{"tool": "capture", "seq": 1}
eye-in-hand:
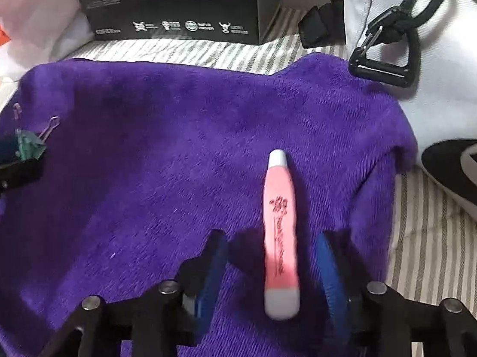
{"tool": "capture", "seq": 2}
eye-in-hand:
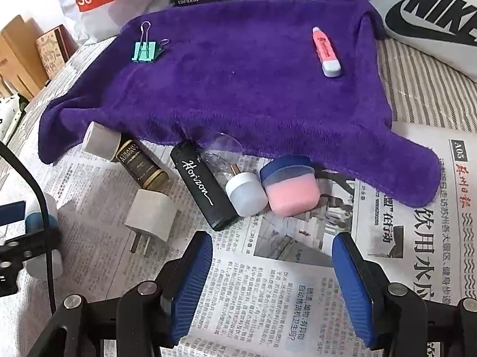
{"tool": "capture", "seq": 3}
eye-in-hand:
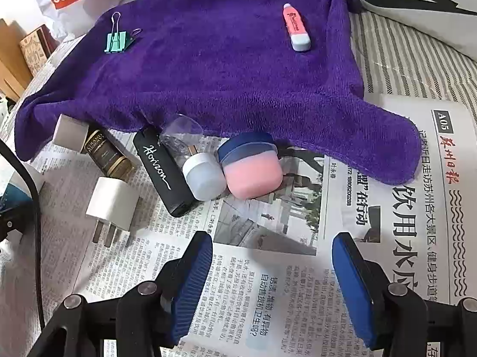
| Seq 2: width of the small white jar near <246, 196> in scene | 22 mm |
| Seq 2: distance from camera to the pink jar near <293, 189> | 166 mm |
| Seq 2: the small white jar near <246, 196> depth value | 165 mm |
